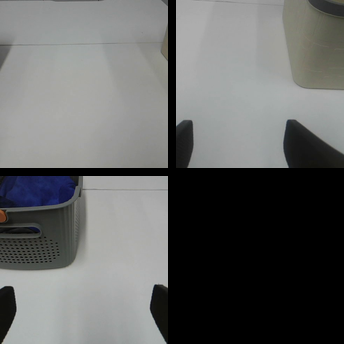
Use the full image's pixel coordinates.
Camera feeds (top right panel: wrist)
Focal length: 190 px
Compute the left/right, up/down and forward/back components of the move to the beige bin at (323, 49), in the hand frame.
Answer:
Should be 157mm to the right, 9mm up and 235mm forward.
